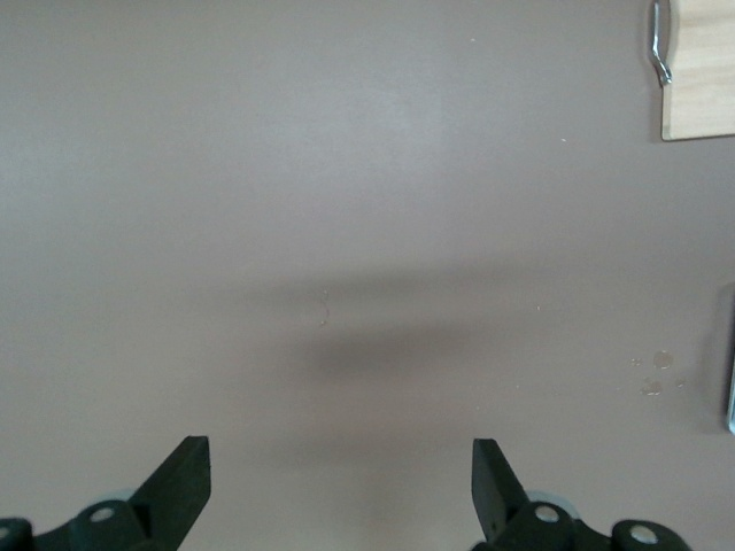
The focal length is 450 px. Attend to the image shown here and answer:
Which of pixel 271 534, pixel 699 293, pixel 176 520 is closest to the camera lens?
pixel 176 520

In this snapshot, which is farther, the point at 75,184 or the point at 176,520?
the point at 75,184

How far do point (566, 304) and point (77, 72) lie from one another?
25.20 inches

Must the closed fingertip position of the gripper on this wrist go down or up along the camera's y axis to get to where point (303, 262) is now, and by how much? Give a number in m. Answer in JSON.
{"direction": "up", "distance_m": 0.084}

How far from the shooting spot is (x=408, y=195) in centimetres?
52.7

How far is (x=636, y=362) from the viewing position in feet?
1.84

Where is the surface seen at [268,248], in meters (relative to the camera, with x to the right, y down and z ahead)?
(-0.126, -0.039, 0.544)

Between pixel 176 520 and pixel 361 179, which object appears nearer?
pixel 176 520

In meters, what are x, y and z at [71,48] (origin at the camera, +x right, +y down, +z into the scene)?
(-0.340, -0.263, 0.502)

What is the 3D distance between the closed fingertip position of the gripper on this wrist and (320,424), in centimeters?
44.7

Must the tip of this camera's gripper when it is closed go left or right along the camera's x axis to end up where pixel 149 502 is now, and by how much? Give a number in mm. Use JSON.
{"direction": "left", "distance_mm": 47}

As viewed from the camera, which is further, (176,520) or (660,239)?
(660,239)

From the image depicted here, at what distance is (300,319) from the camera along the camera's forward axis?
0.56 meters

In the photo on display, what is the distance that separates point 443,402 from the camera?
22.79 inches

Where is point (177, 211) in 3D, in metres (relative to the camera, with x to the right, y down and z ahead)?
(-0.235, -0.083, 0.537)

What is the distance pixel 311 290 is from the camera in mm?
553

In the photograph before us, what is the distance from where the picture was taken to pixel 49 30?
1.635 feet

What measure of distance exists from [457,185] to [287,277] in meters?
0.23

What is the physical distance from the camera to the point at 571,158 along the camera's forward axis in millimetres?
514

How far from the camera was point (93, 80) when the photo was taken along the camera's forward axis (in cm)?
50.8

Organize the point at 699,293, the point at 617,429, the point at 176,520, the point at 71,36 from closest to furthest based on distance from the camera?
the point at 176,520, the point at 71,36, the point at 699,293, the point at 617,429

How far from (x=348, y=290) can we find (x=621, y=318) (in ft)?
1.12

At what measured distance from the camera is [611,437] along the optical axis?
0.58 metres

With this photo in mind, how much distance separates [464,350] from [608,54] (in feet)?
1.24

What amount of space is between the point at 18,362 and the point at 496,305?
62.5 cm

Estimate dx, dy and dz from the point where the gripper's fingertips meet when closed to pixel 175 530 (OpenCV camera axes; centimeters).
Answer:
(-4.6, 1.0, -3.7)

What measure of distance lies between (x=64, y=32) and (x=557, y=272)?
635 millimetres
